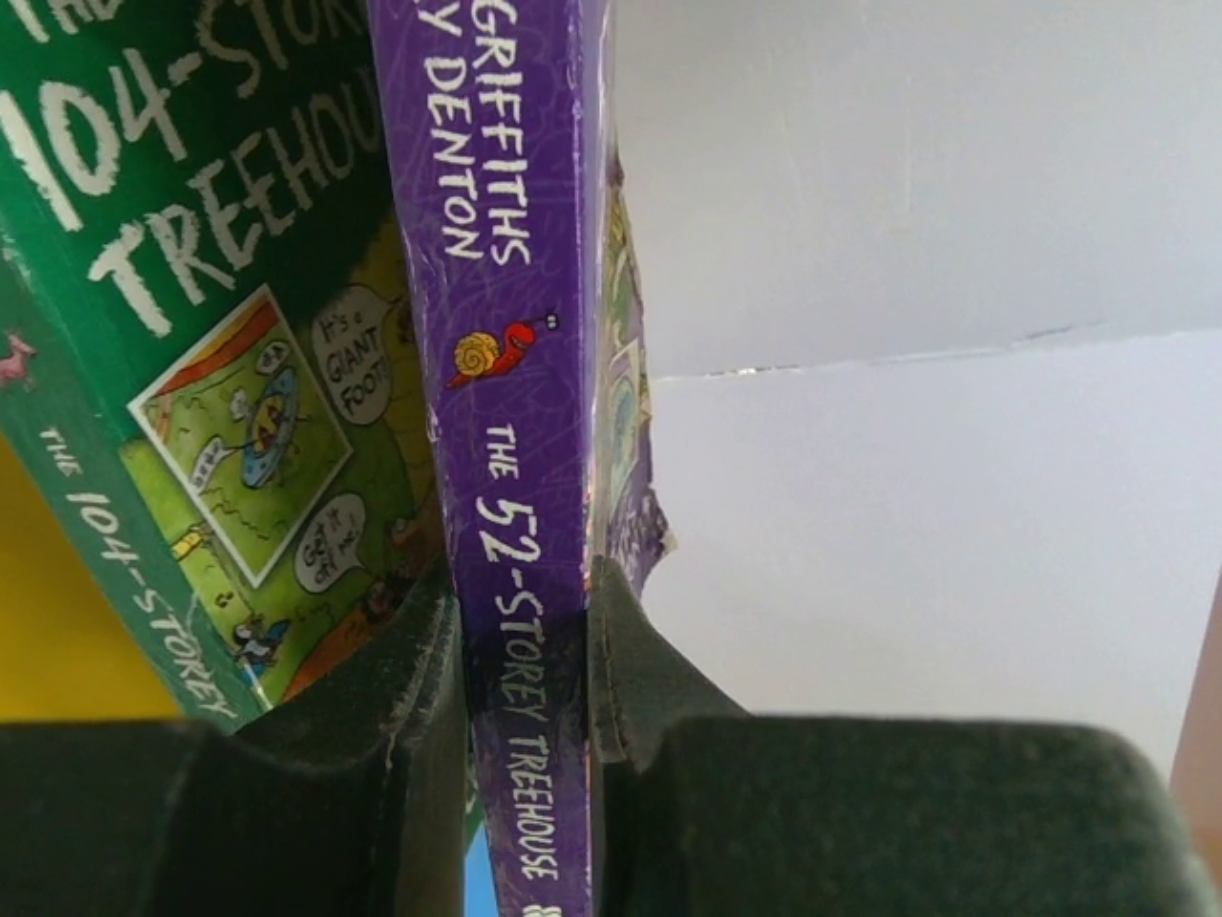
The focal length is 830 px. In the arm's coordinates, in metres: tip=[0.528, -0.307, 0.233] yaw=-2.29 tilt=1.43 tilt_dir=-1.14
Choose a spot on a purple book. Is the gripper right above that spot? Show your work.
Purple book: pixel (495, 86)
Spot straight below the gripper: (366, 581)
Error right in the picture ≈ -0.079 m, ignoring height (the point only appears right of the landing spot because of the viewpoint)
Error up in the picture ≈ 0.034 m
Picture right, in the arm's axes = (cos(yaw), sin(yaw)) = (cos(-2.29), sin(-2.29)) = (-0.659, -0.752)
Picture up, in the arm's axes = (-sin(yaw), cos(yaw)) = (0.752, -0.659)
Move = error right × picture right + error up × picture up = -0.079 × (-0.659, -0.752) + 0.034 × (0.752, -0.659) = (0.078, 0.037) m
Goal = tip + move = (0.528, -0.307) + (0.078, 0.037) = (0.606, -0.270) m
Length of the move = √(0.078² + 0.037²) = 0.086 m
Lined up (within 0.02 m)? 0.086 ≥ 0.02, so no
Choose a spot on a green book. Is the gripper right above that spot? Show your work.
Green book: pixel (107, 157)
Spot straight below the gripper: (366, 581)
Error right in the picture ≈ -0.070 m
Error up in the picture ≈ 0.046 m
Picture right, in the arm's axes = (cos(yaw), sin(yaw)) = (cos(-2.29), sin(-2.29)) = (-0.659, -0.752)
Picture up, in the arm's axes = (-sin(yaw), cos(yaw)) = (0.752, -0.659)
Move = error right × picture right + error up × picture up = -0.070 × (-0.659, -0.752) + 0.046 × (0.752, -0.659) = (0.081, 0.022) m
Goal = tip + move = (0.528, -0.307) + (0.081, 0.022) = (0.609, -0.285) m
Length of the move = √(0.081² + 0.022²) = 0.084 m
Lined up (within 0.02 m)? 0.084 ≥ 0.02, so no
